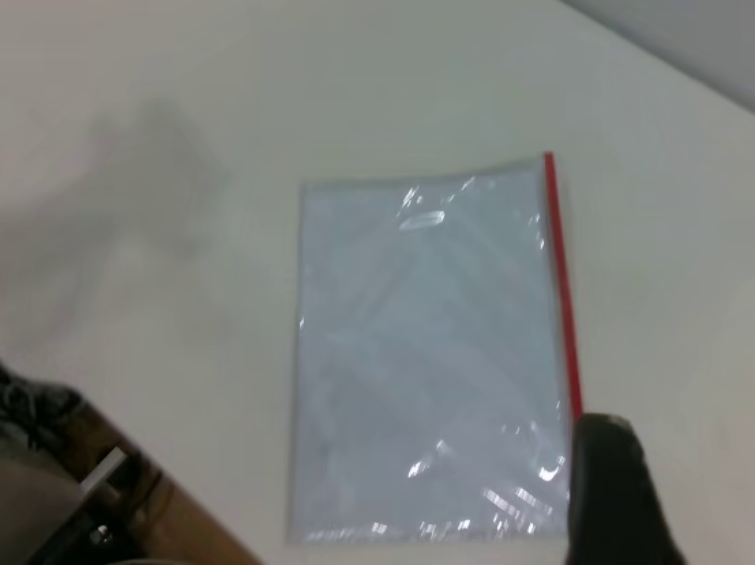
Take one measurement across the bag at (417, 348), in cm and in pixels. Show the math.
Physical size ≈ 23.3 cm
Edge pixels: (296, 348), (575, 348)
Apparent size = 575 - 296 = 279 px
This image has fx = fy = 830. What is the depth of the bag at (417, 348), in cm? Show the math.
Depth = focal length · physical size / apparent size = 830 · 23.3 / 279 = 69.3 cm
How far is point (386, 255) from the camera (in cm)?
73.0
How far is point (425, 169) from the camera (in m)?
0.766
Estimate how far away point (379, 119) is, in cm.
79.2
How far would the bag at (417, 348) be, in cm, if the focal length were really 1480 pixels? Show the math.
Depth = focal length · physical size / apparent size = 1480 · 23.3 / 279 = 123.6 cm
